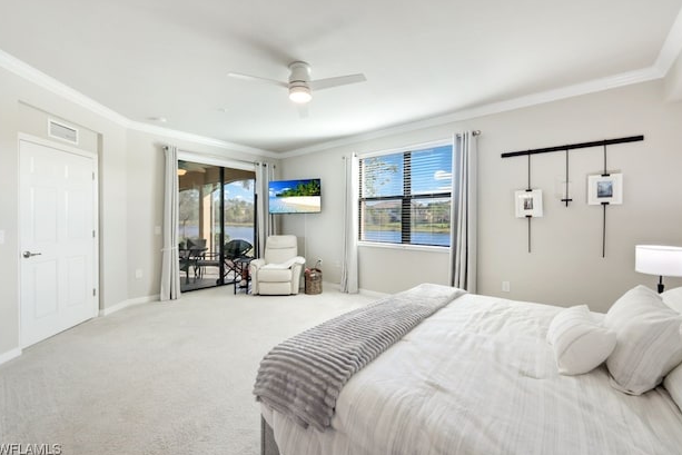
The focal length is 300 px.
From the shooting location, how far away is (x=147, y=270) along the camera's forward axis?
4.59 metres

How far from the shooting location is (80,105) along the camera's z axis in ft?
11.5

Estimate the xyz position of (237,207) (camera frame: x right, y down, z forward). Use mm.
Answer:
(-2055, -401, 5916)

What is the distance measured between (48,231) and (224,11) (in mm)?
3052

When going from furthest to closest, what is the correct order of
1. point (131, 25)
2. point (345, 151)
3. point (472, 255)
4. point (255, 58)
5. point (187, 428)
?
point (345, 151) > point (472, 255) > point (255, 58) > point (131, 25) > point (187, 428)

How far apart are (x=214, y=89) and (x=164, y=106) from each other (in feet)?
3.13

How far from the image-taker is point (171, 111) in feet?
12.8

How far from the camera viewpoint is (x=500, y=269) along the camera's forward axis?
12.1 ft

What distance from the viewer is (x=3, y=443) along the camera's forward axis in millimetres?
1702

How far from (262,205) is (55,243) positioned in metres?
3.18

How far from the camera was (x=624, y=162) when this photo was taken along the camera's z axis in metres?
2.93

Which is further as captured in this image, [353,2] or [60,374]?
[60,374]

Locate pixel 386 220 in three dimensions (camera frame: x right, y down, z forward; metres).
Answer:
(0.75, -0.11, 4.89)

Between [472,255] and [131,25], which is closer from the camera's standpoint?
[131,25]

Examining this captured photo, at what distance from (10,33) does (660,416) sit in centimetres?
438

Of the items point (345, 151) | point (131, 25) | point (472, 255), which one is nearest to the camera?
point (131, 25)

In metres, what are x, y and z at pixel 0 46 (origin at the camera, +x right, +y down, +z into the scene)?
(-2.81, -1.50, 2.44)

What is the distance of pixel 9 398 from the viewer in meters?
2.10

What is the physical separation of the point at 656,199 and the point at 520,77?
67.6 inches

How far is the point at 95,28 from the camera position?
7.21 ft

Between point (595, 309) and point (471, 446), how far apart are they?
3192 mm

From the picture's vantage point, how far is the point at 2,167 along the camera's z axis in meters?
2.67

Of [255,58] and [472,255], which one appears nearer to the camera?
[255,58]
